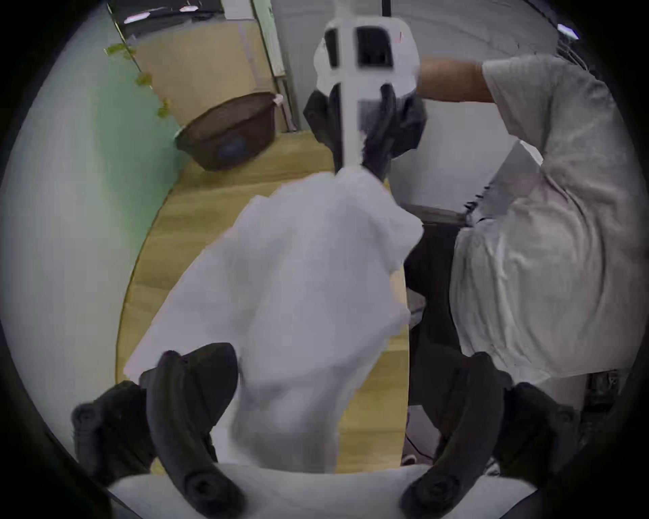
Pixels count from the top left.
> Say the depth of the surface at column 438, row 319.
Somewhere near 34.7 cm.
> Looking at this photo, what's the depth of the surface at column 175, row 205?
Around 46.2 cm.
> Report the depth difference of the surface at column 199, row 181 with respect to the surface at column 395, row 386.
by 24.6 cm
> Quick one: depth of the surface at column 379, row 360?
Maybe 27.0 cm.
